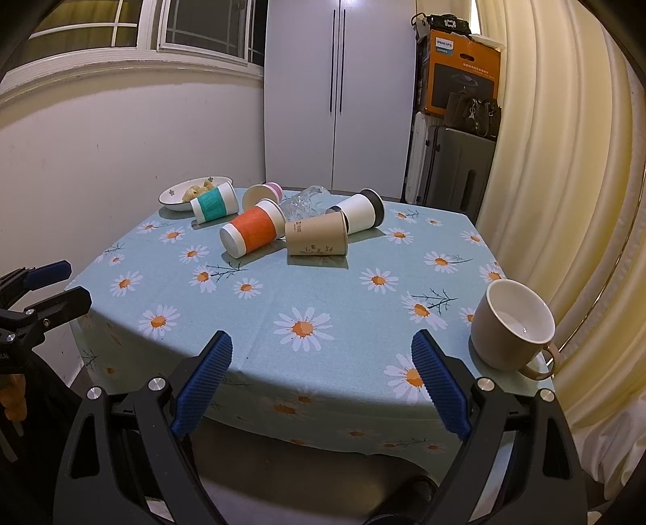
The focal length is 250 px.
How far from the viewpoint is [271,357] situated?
0.786ft

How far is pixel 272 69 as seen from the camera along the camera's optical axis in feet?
4.156

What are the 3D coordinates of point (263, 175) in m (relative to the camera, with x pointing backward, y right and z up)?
(-1.785, -0.432, 0.714)

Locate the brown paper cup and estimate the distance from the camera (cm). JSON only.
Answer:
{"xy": [317, 239], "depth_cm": 35.5}

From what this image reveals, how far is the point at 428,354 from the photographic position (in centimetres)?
9.4

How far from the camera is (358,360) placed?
240mm

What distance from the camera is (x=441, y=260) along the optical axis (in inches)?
15.49

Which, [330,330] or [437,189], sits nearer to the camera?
[330,330]

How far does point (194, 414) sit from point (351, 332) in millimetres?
218

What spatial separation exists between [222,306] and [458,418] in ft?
0.946

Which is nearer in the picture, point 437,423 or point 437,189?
point 437,423

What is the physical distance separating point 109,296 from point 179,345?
0.620 ft

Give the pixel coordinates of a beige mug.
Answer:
(512, 330)

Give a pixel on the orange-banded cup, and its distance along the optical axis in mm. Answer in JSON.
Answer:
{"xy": [252, 233], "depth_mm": 363}

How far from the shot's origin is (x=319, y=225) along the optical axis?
35.5cm

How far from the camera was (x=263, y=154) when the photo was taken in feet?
5.564

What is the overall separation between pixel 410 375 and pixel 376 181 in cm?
161.5

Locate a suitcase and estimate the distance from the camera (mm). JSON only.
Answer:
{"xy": [456, 166], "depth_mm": 1004}

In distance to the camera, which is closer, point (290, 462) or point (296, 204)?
point (296, 204)

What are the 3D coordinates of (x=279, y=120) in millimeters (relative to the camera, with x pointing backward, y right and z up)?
(-1494, -281, 1025)

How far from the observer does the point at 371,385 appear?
215 mm
